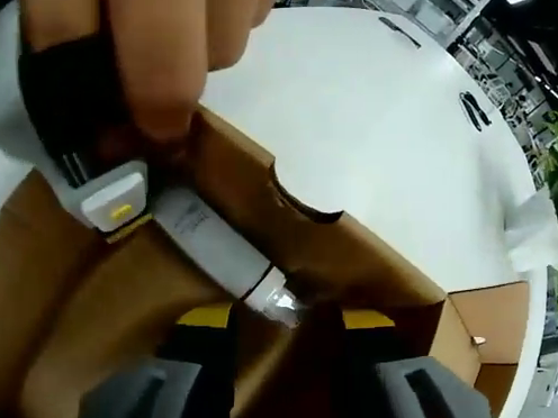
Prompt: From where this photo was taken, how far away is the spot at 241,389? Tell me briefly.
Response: Around 115 millimetres.

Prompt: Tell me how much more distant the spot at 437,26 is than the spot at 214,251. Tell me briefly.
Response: Estimated 1071 millimetres.

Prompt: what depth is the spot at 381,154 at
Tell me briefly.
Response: Approximately 236 millimetres.

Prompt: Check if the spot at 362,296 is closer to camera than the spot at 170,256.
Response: Yes.

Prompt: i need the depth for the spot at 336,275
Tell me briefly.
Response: Depth: 101 millimetres.

